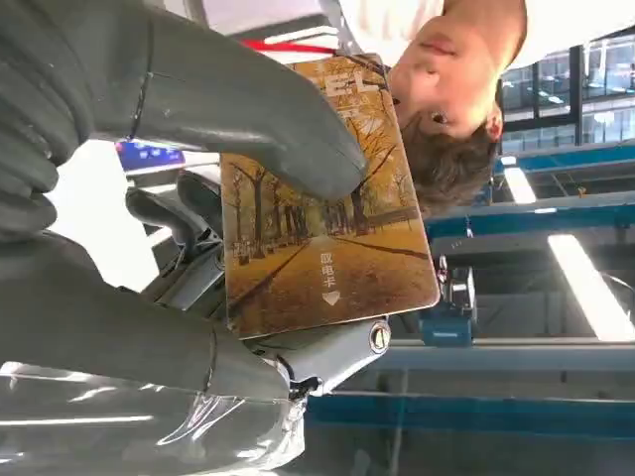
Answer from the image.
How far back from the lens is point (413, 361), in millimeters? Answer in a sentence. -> From the lens, point (413, 361) is about 2328 millimeters away.
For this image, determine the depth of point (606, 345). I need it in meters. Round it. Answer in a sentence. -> Along the camera's viewing axis, point (606, 345) is 1.95 meters out.
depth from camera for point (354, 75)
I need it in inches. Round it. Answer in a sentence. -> The estimated depth of point (354, 75) from the camera is 6 inches.
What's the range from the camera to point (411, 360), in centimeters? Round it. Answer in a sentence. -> The distance between the lens and point (411, 360) is 233 centimeters.
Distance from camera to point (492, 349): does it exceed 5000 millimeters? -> no
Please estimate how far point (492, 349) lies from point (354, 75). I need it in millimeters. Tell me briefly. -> Straight-line distance, point (492, 349) to point (354, 75): 2275 millimeters.
